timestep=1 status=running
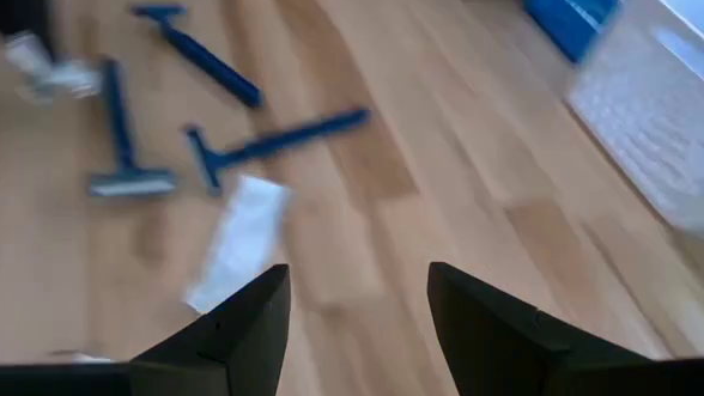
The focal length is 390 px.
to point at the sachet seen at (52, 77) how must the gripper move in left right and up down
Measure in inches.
left by 6.1, then up by 2.0

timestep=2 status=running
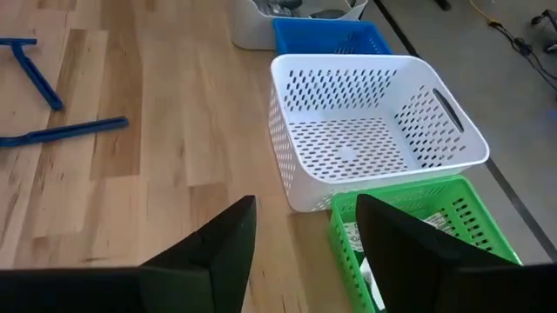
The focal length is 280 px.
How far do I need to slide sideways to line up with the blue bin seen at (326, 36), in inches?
right by 2.0

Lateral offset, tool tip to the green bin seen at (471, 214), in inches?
right by 6.8

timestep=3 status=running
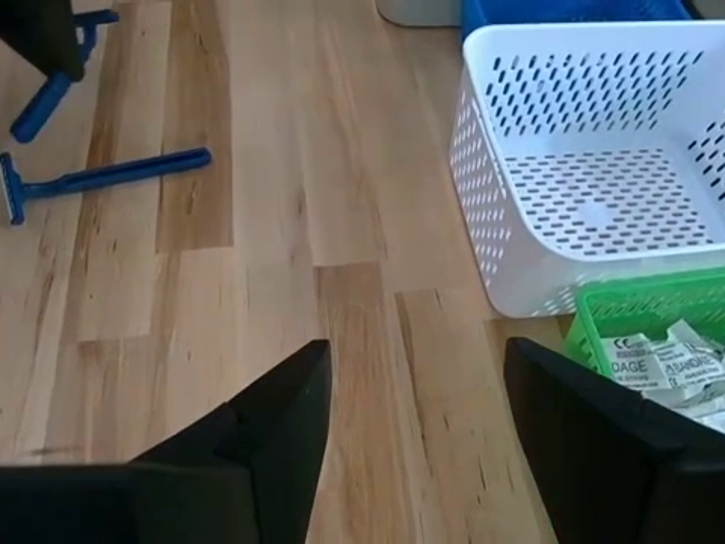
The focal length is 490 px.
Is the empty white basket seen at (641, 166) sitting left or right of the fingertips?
right

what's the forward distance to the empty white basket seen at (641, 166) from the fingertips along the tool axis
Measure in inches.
9.7

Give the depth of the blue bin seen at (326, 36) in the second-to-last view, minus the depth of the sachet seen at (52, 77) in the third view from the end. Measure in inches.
8.1

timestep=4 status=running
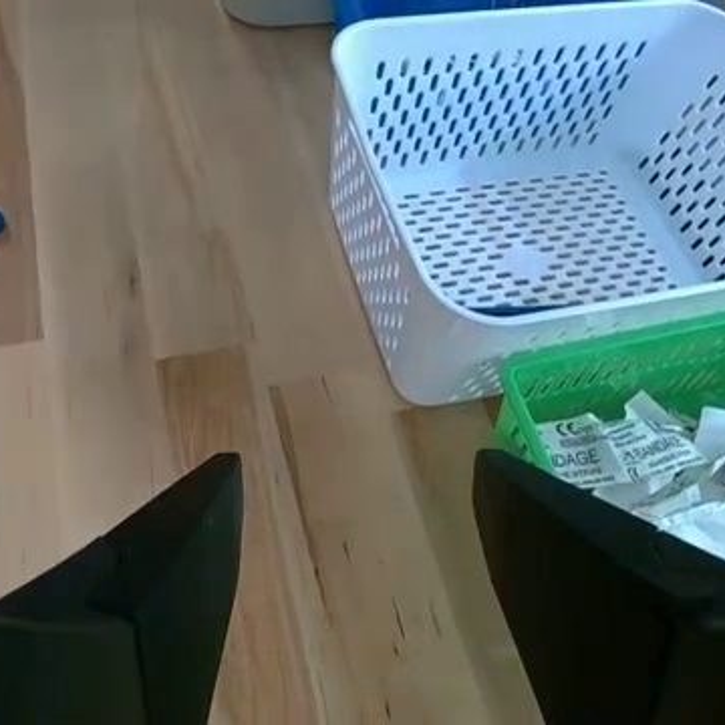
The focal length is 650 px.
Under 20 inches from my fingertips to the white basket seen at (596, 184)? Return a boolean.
true

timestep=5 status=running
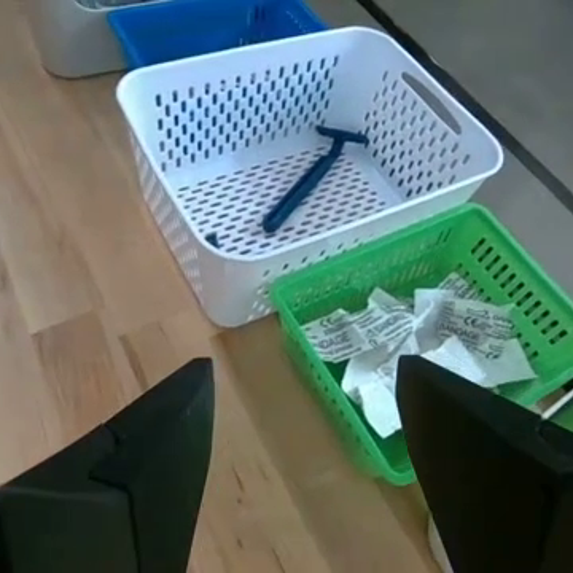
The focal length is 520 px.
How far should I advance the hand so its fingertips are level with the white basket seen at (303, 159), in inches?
12.1

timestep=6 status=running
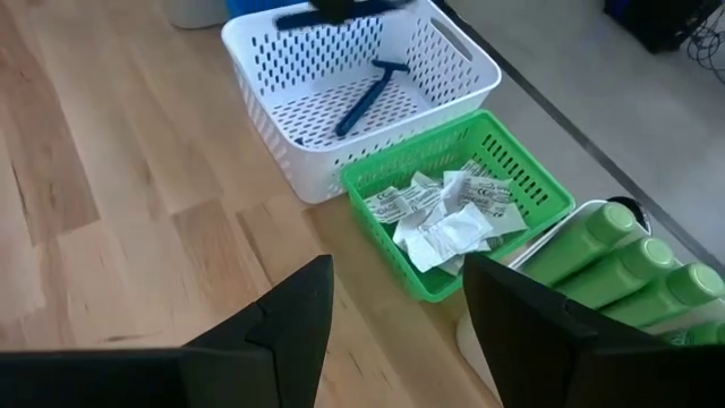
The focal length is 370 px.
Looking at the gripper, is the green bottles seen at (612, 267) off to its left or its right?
right

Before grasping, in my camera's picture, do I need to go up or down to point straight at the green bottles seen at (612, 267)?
down

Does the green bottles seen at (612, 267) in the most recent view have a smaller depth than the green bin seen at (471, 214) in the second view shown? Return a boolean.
true

